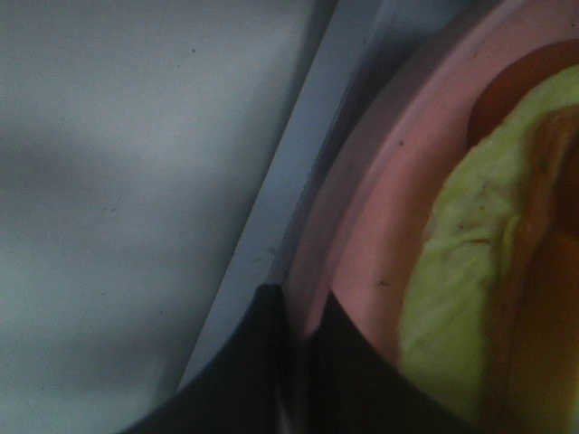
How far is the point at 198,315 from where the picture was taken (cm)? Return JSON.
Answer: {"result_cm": 21.5}
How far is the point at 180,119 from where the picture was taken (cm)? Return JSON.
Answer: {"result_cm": 18.5}
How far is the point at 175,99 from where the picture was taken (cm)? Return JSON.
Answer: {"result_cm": 18.2}
